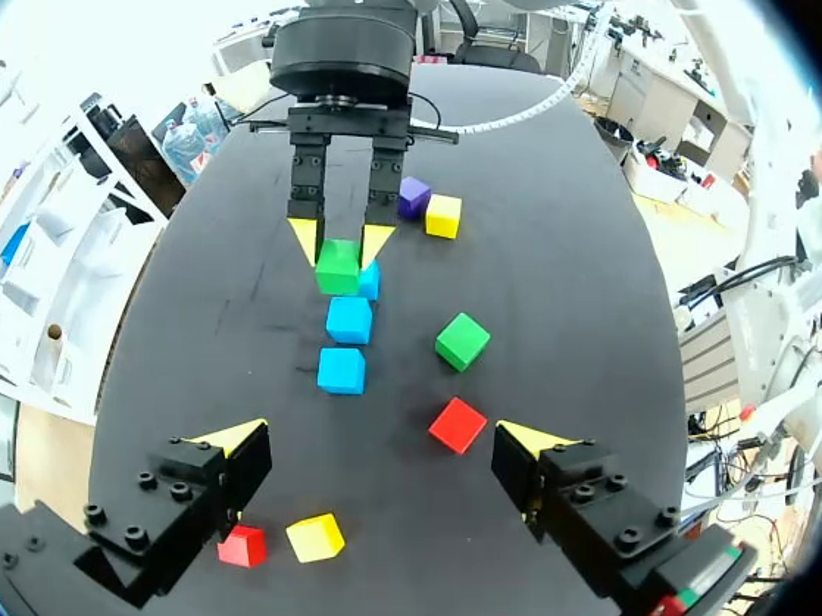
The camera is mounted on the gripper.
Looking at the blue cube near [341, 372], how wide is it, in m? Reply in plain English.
The blue cube near [341, 372] is roughly 0.035 metres across.

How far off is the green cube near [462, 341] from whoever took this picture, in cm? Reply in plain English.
The estimated depth of the green cube near [462, 341] from the camera is 22.6 centimetres.

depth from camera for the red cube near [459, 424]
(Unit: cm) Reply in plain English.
The red cube near [459, 424] has a depth from the camera of 20.1 centimetres.

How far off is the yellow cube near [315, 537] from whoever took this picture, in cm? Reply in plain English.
The distance from the camera to the yellow cube near [315, 537] is 17.4 centimetres.

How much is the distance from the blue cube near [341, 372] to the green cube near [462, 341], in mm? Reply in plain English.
Going straight from the blue cube near [341, 372] to the green cube near [462, 341] covers 93 millimetres.

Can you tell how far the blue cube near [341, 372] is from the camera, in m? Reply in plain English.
The range from the camera to the blue cube near [341, 372] is 0.227 metres.

